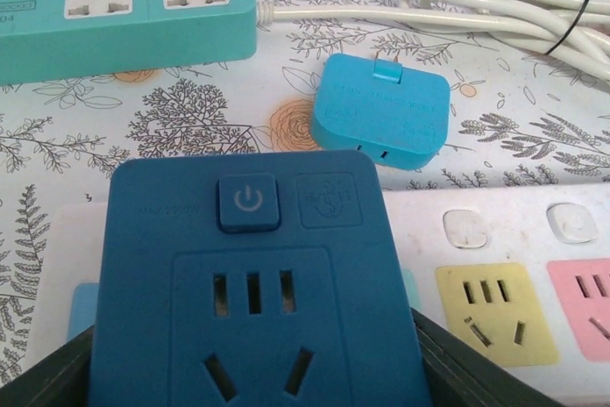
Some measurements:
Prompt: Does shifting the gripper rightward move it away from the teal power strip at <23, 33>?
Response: Yes.

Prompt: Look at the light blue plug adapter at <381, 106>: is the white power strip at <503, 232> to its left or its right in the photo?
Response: Right.

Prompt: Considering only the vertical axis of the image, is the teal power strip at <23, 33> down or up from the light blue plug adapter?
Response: Up.

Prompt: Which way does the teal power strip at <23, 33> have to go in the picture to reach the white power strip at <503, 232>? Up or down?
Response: Down.

